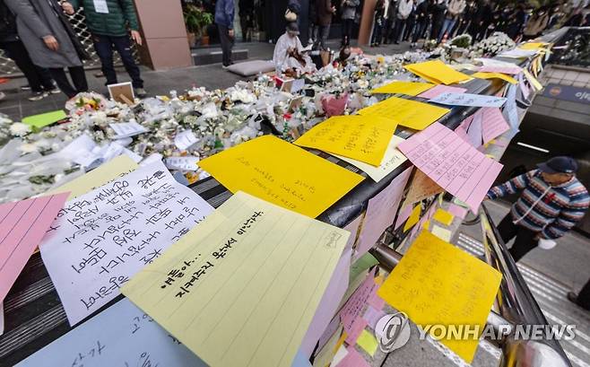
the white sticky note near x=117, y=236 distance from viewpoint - 156 millimetres.
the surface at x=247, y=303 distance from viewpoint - 131 millimetres.
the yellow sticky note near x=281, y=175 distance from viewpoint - 200 millimetres.
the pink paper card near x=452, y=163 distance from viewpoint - 238 millimetres.
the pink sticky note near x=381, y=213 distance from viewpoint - 234 millimetres.
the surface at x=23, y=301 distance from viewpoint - 132 millimetres.
